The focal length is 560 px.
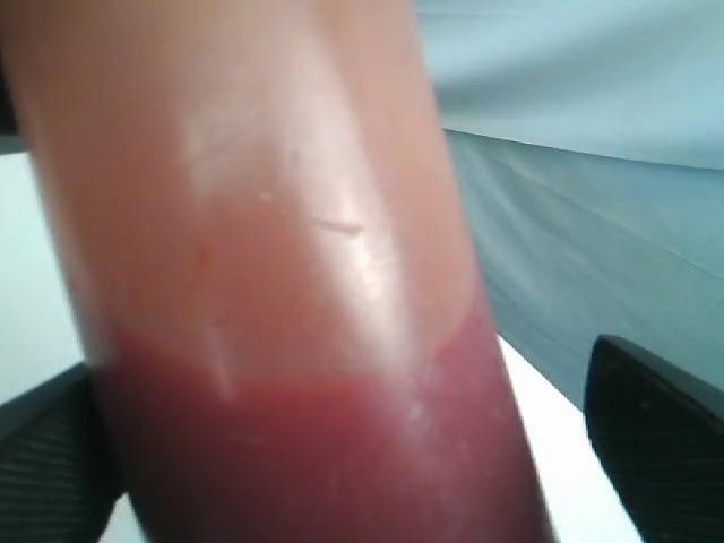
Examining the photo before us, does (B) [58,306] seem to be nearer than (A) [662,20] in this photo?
Yes

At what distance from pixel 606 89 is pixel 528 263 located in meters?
0.305

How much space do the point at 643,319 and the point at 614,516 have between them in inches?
25.27

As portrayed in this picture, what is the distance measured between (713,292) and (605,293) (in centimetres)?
15.1

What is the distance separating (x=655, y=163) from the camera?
2.607 ft

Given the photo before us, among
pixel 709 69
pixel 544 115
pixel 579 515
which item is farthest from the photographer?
pixel 544 115

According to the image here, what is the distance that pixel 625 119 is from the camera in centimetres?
79.8

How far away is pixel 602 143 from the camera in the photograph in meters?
0.837

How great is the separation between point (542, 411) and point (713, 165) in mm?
540

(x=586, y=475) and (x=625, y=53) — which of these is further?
(x=625, y=53)

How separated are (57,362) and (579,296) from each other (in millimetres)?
803

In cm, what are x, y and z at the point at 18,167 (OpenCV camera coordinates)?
(-28.3, -6.7, 46.6)

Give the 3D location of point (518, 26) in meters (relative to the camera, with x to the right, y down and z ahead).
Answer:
(0.229, -0.324, 0.815)

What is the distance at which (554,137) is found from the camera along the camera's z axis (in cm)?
88.1

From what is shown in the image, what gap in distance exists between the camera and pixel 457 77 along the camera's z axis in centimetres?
91.5

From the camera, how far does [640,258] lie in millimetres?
869

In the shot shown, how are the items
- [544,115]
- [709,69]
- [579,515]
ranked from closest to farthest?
[579,515] → [709,69] → [544,115]

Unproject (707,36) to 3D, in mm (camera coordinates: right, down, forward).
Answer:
(420, -258, 681)

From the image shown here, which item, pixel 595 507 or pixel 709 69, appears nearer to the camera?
pixel 595 507

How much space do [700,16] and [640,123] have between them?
15.2cm

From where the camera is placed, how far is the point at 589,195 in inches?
35.10

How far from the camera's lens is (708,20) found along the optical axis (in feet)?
2.205

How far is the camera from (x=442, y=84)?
0.940 m
